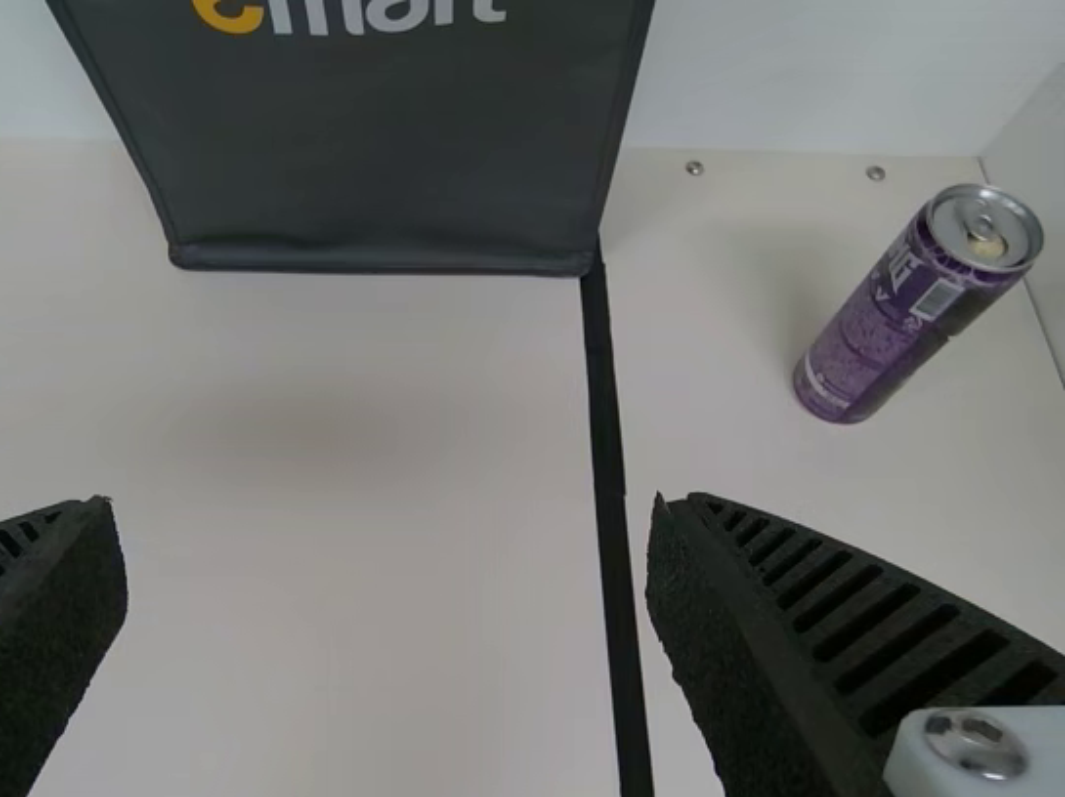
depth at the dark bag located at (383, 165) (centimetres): 46
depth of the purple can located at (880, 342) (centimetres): 42
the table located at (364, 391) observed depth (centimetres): 50
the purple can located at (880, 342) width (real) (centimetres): 6
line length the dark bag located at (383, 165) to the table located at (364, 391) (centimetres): 14
